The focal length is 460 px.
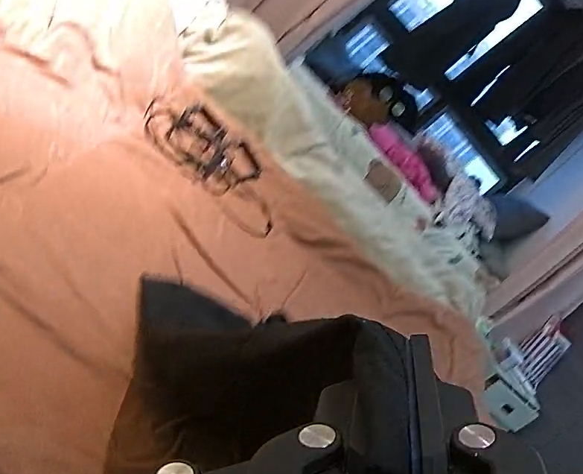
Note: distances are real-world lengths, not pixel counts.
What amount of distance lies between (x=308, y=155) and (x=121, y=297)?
0.966m

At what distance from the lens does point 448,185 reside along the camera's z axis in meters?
2.106

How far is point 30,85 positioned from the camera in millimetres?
631

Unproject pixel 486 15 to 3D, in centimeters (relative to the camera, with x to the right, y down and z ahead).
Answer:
(90.5, -109.3, 189.1)

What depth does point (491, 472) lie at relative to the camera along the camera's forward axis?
0.064 m

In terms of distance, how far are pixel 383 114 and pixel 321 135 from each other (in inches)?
36.38

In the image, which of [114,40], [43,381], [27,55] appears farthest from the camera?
[114,40]

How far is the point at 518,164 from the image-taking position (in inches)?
86.80

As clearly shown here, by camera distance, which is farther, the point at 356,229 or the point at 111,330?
the point at 356,229

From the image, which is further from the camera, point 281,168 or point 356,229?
point 356,229

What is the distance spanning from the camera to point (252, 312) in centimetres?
75.7

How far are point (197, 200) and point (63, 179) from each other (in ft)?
1.063

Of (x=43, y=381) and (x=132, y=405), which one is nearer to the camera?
(x=43, y=381)

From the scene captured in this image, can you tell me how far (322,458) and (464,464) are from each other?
25 millimetres

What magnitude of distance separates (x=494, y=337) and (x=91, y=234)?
78.80 inches

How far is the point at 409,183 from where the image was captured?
2.071 m

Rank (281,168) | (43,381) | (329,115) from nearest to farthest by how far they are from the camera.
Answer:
(43,381) < (281,168) < (329,115)

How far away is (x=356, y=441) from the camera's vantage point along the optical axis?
0.265 feet

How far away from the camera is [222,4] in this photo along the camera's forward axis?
4.132ft

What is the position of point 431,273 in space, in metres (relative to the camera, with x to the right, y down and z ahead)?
(0.476, 0.128, 1.512)

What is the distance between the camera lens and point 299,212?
114.3 cm

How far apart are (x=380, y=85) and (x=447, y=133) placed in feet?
2.185

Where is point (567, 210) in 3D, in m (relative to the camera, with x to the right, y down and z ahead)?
(1.550, -0.149, 2.245)
